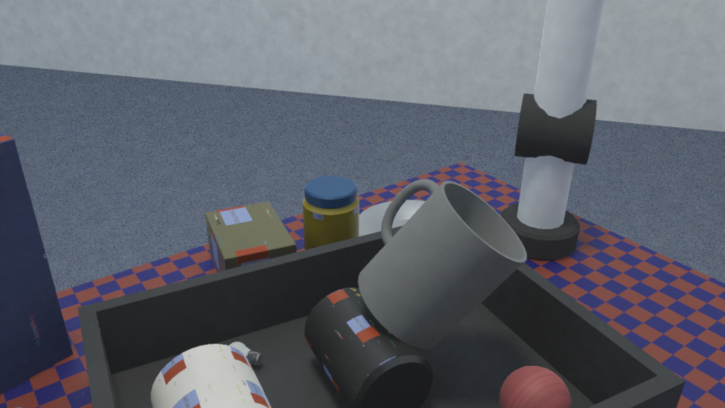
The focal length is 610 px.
Subtracting the depth of pixel (x=214, y=401) from that of the jar @ (x=330, y=210) gives 260 millimeters.
Subtracting the depth of the mug @ (x=438, y=262) from that of pixel (x=246, y=348) gives 101 millimeters.
Subtracting the depth of pixel (x=219, y=380) from that of pixel (x=87, y=397) gives 95 millimeters.
Subtracting the depth of the can @ (x=366, y=354) from that of pixel (x=700, y=194) gives 1987 millimeters.
Seen from the camera, pixel (x=596, y=361) lies at a depth of 517 millimeters.
In this image, the depth of pixel (x=450, y=362) is roughly 576 millimeters.
The Euclidean distance from the can @ (x=366, y=354) to pixel (x=219, y=380) measures 115 millimeters.
